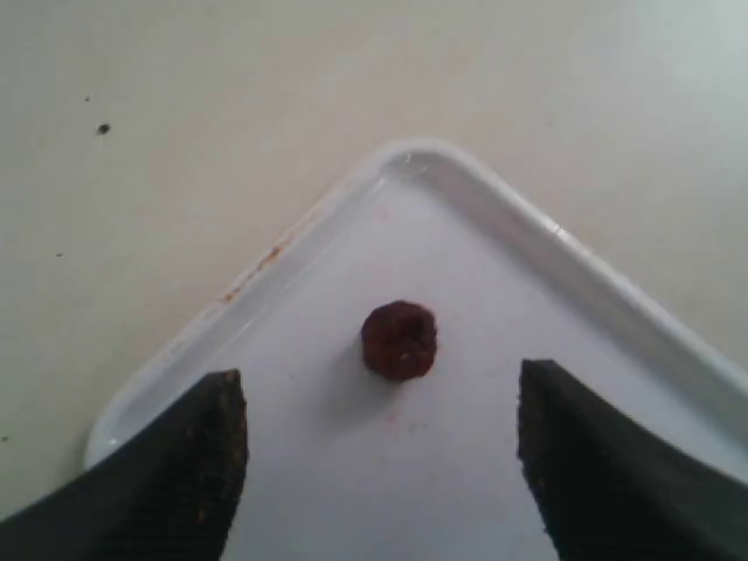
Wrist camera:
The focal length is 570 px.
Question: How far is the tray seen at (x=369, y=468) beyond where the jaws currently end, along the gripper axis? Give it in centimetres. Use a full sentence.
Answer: The gripper's remaining advance to be level with the tray seen at (x=369, y=468) is 6.8cm.

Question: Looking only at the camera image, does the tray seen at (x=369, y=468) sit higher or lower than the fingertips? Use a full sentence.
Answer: In the camera image, the tray seen at (x=369, y=468) appears lower than the fingertips.

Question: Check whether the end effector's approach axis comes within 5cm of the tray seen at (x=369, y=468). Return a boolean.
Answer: False

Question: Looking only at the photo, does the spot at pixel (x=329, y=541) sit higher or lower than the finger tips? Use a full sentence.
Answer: The spot at pixel (x=329, y=541) is lower in the photo.

